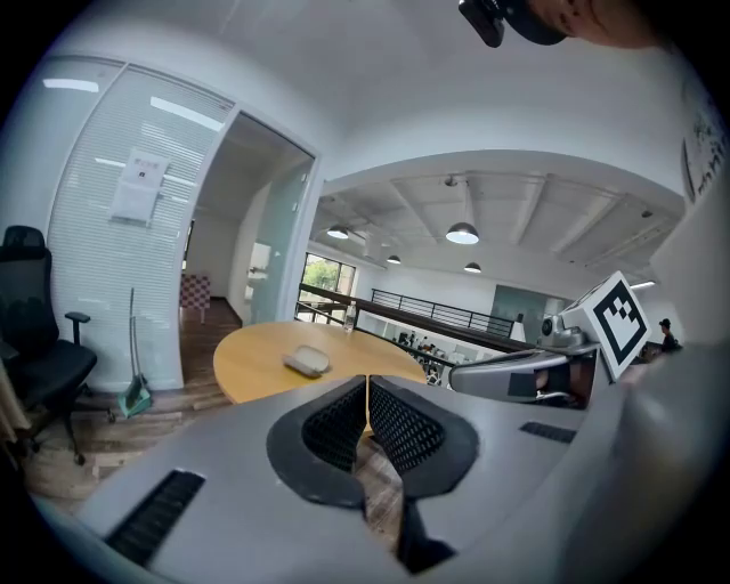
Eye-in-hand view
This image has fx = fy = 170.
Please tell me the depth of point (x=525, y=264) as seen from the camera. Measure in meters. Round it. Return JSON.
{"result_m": 4.42}
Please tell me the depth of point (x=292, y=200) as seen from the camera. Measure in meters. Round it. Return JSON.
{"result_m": 1.61}
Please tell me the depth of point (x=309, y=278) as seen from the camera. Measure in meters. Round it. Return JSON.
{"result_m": 5.58}
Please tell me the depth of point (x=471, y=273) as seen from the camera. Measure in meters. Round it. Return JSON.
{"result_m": 5.55}
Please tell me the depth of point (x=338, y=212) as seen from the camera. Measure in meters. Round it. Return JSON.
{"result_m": 4.85}
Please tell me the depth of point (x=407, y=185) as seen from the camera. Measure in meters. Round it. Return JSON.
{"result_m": 3.43}
